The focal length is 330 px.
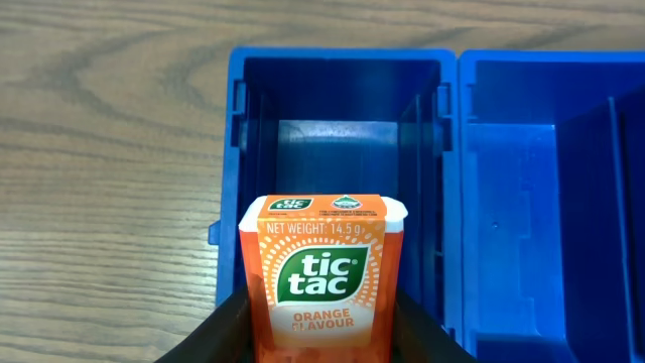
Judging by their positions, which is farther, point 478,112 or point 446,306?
point 478,112

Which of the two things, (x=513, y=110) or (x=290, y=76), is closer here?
(x=290, y=76)

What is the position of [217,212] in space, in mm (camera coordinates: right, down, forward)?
(-67, 20, 221)

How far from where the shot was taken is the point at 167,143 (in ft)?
0.752

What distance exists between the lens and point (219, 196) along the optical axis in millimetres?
222

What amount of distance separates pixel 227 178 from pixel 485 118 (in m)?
0.163

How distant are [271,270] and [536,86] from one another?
0.526 ft

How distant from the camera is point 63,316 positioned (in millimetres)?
217

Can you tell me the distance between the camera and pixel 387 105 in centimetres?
18.8

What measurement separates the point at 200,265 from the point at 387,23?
212mm

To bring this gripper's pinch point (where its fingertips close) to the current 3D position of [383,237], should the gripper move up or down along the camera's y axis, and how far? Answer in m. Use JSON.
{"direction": "up", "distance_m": 0.024}

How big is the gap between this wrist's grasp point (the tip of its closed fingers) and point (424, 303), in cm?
7.9

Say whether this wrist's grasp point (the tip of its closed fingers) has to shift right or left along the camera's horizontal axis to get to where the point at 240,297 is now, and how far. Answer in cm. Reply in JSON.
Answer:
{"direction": "left", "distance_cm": 1.9}

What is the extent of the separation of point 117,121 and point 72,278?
0.113 metres

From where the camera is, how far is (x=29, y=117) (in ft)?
0.780

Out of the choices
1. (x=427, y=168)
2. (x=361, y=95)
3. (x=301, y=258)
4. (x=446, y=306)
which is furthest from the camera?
(x=361, y=95)

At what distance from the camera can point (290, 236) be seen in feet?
0.225

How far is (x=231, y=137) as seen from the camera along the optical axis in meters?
0.139

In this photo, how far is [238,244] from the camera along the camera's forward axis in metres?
0.135

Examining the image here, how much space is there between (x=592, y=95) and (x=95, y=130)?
30.5 cm

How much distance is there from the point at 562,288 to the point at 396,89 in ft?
0.531

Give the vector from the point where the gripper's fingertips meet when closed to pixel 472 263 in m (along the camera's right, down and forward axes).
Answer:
(0.061, -0.004, 0.032)

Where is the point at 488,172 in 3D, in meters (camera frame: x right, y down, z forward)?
(0.112, -0.006, 0.211)

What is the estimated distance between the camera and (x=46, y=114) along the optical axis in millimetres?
237

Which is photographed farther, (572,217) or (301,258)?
(572,217)

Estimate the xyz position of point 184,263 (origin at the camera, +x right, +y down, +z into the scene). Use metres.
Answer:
(-0.087, 0.054, 0.218)

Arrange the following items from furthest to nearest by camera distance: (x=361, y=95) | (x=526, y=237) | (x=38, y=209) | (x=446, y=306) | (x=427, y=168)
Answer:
1. (x=38, y=209)
2. (x=526, y=237)
3. (x=361, y=95)
4. (x=427, y=168)
5. (x=446, y=306)
